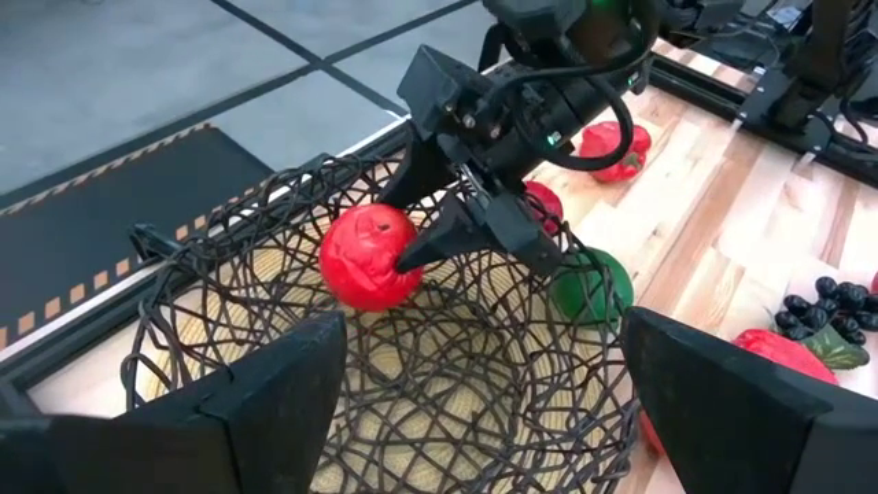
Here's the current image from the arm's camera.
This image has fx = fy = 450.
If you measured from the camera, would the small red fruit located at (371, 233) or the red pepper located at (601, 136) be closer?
the small red fruit

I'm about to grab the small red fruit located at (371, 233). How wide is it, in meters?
about 0.06 m

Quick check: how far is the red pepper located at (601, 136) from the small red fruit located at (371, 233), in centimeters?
about 36 cm

